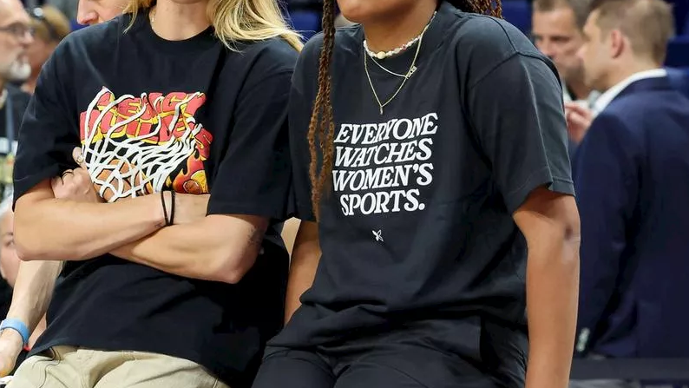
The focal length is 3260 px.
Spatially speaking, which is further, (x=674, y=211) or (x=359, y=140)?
(x=674, y=211)

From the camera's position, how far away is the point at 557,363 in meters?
4.96

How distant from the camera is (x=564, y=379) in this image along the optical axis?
4.98 m

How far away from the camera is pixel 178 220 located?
5.37 metres

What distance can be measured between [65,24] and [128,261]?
21.5 feet

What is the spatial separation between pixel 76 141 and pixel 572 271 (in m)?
1.13

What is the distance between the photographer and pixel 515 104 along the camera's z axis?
501 cm

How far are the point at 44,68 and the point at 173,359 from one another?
720 millimetres

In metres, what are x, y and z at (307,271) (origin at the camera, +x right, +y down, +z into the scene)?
(-0.06, 0.13, 5.47)

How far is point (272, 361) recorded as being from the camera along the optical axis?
5210mm

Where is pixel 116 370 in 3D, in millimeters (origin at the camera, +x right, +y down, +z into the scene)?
(-371, 287, 5308)

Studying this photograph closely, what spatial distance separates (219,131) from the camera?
547 cm

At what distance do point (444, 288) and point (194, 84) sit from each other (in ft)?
2.38

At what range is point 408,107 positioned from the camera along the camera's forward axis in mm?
5204

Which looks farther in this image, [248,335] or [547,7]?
[547,7]

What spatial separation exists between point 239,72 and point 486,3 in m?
0.44

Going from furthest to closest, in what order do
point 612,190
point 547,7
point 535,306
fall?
point 547,7
point 612,190
point 535,306

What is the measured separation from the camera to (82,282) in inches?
217

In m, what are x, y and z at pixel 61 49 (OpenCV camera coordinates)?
(-0.50, -0.26, 5.74)

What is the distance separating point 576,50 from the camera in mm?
11969

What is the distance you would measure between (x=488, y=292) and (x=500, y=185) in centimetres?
17

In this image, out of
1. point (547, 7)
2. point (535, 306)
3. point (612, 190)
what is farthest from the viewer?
point (547, 7)

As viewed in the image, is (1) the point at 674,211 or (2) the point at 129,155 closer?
(2) the point at 129,155
